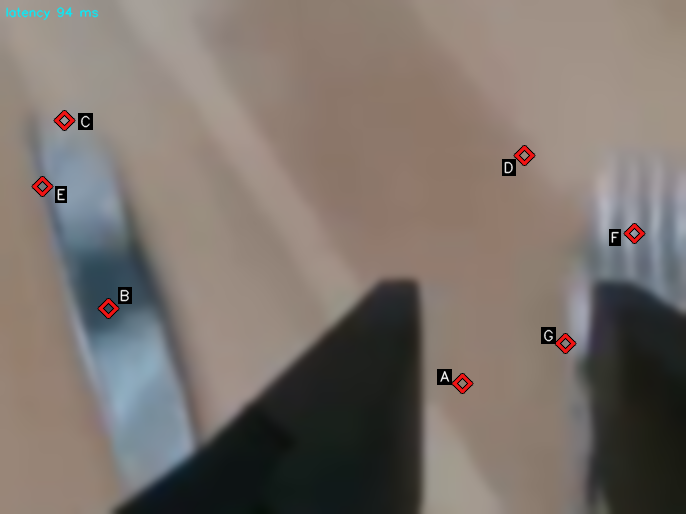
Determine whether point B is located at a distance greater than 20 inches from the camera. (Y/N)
N
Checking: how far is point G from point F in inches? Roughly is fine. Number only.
1
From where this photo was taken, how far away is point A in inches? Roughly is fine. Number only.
8
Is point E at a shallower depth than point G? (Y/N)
N
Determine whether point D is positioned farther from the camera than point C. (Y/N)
N
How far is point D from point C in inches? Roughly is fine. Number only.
5
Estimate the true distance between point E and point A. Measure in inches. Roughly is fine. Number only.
5
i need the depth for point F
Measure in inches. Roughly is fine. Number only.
8
